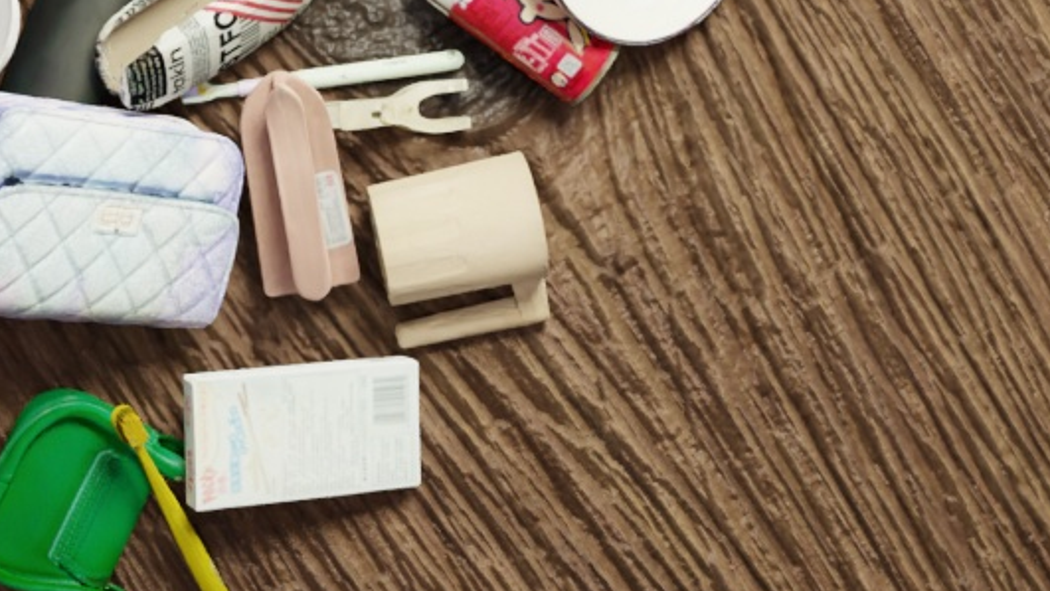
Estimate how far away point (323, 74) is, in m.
1.192
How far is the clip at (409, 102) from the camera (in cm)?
119.7
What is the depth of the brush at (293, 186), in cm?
116.6
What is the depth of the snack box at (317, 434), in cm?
117.5
